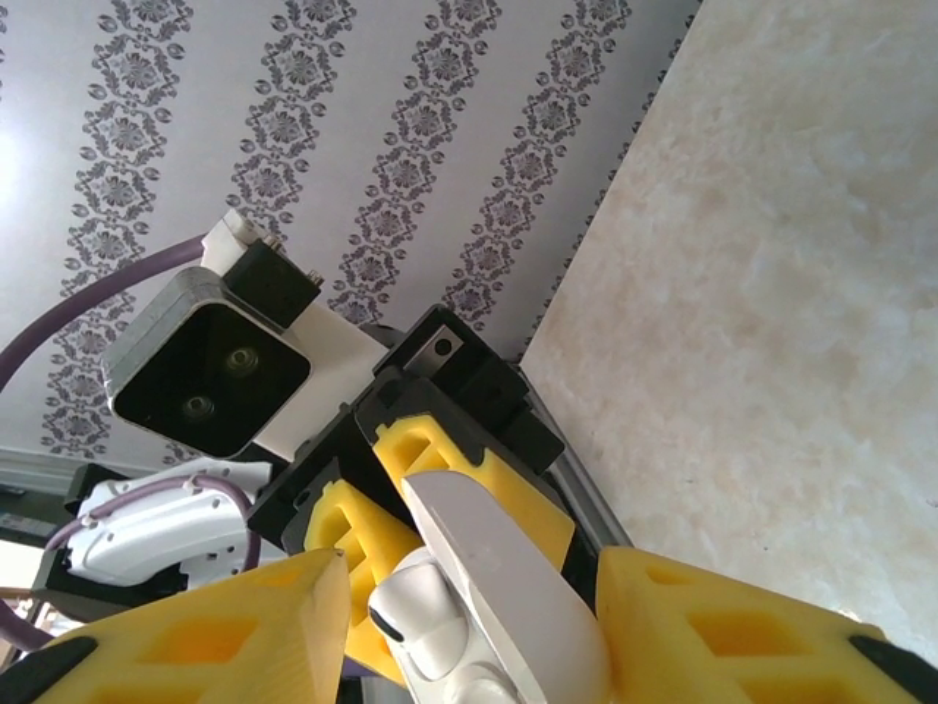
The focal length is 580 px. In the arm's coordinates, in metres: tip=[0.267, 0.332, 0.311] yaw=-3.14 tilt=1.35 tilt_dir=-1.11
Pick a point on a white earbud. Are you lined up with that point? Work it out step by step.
White earbud: at (415, 609)
Where the gripper would land if it went straight down: (473, 576)
Gap right in the picture ~ -0.024 m
Gap up in the picture ~ -0.001 m
Picture right, in the arm's axes = (cos(yaw), sin(yaw)) = (cos(-3.14), sin(-3.14)) = (-1.000, -0.002)
Picture up, in the arm's axes = (-sin(yaw), cos(yaw)) = (0.002, -1.000)
Move = gap right * picture right + gap up * picture up = -0.024 * (-1.000, -0.002) + (-0.001) * (0.002, -1.000) = (0.024, 0.001) m
New position = tip + move = (0.267, 0.332) + (0.024, 0.001) = (0.291, 0.333) m
Length of the move = sqrt(0.024**2 + 0.001**2) = 0.024 m
Lined up (within 0.02 m)? 0.024 >= 0.02, so no
